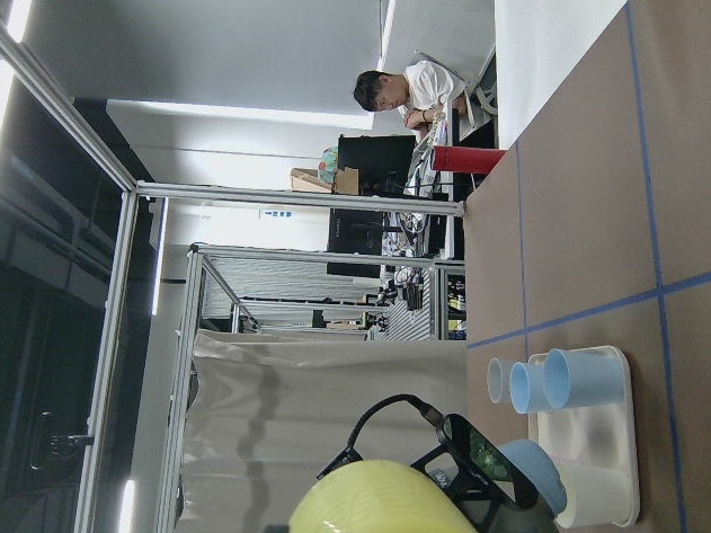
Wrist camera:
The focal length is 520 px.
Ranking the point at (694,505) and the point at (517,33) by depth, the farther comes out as the point at (517,33).
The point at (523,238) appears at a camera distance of 1.03 m.
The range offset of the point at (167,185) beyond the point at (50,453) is 0.22 m.
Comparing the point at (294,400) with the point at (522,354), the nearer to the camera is the point at (522,354).
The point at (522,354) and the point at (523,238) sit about 0.23 m from each other.
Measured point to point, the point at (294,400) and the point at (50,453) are 0.84 m apart.
